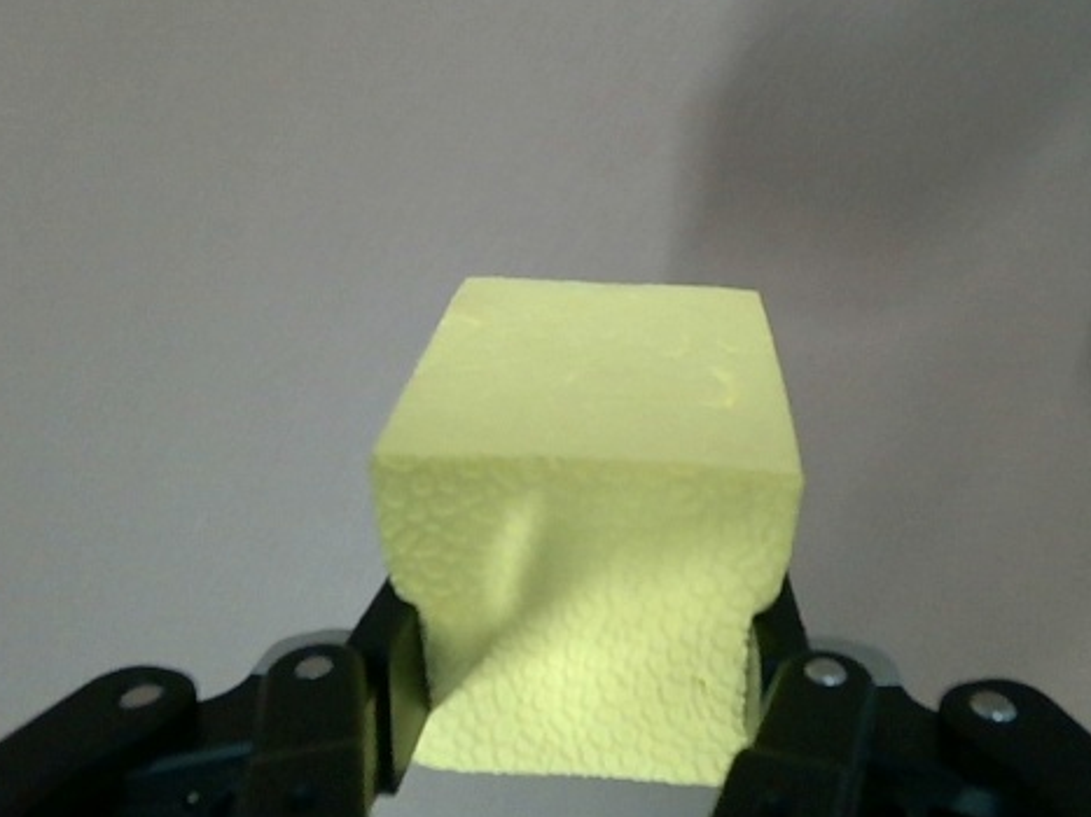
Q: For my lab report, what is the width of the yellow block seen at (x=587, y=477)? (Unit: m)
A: 0.059m
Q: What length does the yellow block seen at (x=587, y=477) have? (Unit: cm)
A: 8.5cm
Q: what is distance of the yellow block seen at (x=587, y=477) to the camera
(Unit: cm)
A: 12.8cm
